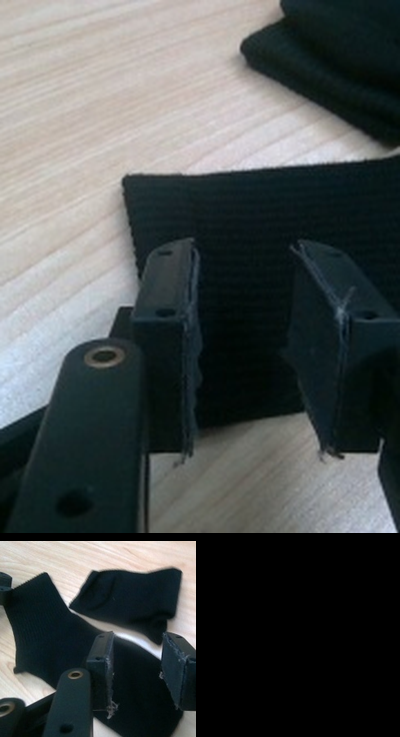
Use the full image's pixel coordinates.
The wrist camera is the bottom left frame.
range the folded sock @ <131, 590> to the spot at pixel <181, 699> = 16 centimetres.
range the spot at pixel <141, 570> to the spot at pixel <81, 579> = 8 centimetres.
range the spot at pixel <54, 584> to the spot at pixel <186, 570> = 18 centimetres.
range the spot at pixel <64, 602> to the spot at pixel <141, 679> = 14 centimetres.
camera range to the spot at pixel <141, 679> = 17 centimetres.
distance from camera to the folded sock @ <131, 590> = 21 centimetres.
